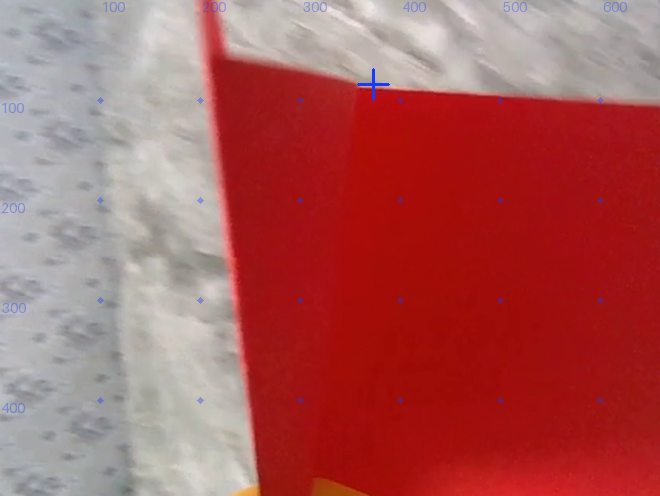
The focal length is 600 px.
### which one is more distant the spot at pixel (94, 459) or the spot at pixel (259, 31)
spot at pixel (94, 459)

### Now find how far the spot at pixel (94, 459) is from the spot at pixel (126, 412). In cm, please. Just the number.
7

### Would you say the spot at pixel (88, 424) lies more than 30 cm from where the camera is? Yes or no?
yes

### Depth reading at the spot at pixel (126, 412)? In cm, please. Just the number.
70

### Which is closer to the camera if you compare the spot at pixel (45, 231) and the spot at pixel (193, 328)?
spot at pixel (193, 328)

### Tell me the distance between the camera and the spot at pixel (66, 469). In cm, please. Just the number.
66

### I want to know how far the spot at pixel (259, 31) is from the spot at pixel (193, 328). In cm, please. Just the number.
21

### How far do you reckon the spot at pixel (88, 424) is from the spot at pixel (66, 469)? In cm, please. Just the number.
6

